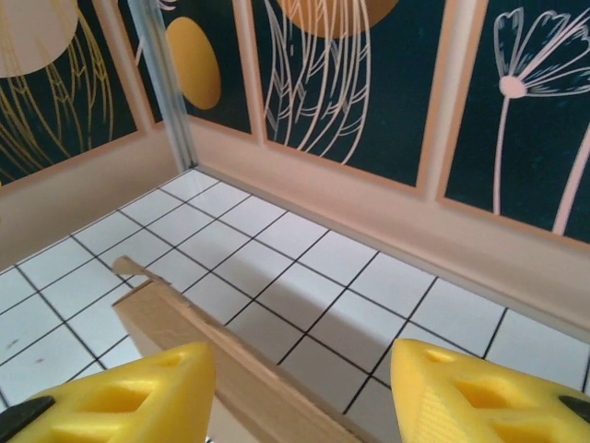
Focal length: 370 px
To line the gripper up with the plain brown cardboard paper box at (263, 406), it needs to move 2.6 cm to the left.
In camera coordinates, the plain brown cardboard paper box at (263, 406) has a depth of 26.5 cm.
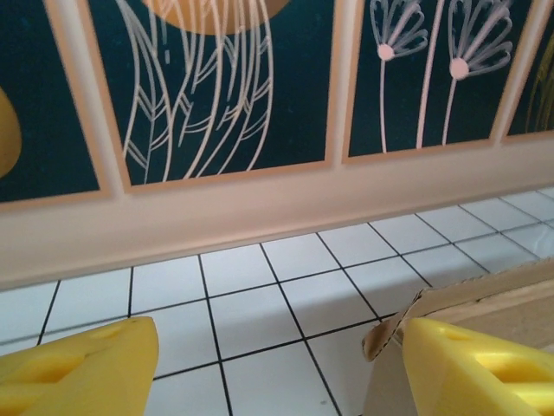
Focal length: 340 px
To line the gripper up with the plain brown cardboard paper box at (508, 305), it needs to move 15.9 cm to the right.
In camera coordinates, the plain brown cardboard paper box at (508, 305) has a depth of 23.4 cm.
